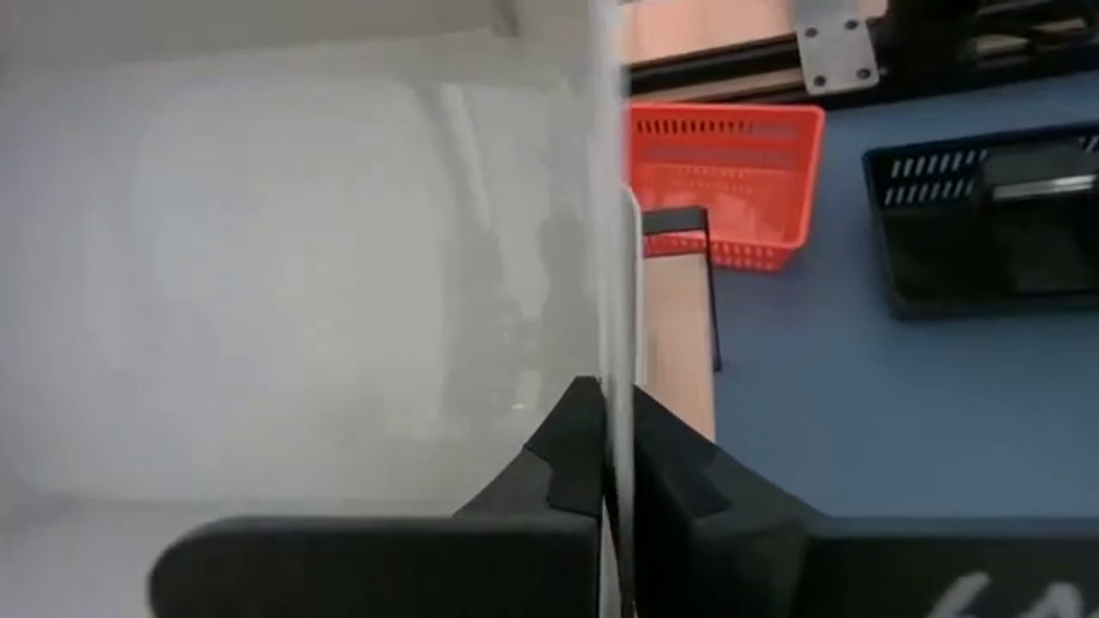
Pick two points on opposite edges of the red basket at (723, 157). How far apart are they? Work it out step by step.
Physical size ≈ 12.0 cm
Edges: (723, 264), (727, 104)
Size in the image = sqrt((727 - 723)^2 + (264 - 104)^2) = 160 px
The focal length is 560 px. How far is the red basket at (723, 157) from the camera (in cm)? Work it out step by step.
Distance = focal length * physical size / size in the image = 560 * 12.0 / 160 = 42.0 cm
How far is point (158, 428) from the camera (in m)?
0.193
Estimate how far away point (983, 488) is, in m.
0.308
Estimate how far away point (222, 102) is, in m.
0.188
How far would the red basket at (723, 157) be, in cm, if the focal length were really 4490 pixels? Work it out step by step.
Distance = focal length * physical size / size in the image = 4490 * 12.0 / 160 = 336.8 cm
